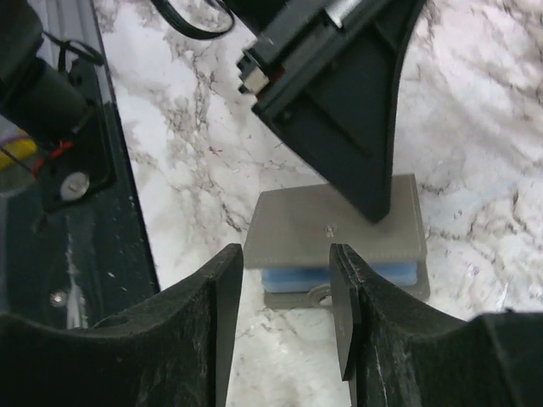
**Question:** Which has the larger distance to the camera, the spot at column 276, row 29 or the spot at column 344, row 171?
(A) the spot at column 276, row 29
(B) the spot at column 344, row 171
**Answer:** B

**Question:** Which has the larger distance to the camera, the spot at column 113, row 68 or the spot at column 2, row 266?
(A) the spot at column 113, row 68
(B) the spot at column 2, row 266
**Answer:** A

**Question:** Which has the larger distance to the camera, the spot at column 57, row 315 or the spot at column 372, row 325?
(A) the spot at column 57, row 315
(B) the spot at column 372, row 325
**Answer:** A

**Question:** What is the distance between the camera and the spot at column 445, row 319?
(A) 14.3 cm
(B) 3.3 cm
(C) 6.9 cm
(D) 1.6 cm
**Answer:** C

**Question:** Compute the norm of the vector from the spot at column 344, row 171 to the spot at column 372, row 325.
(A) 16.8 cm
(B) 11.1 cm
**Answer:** B

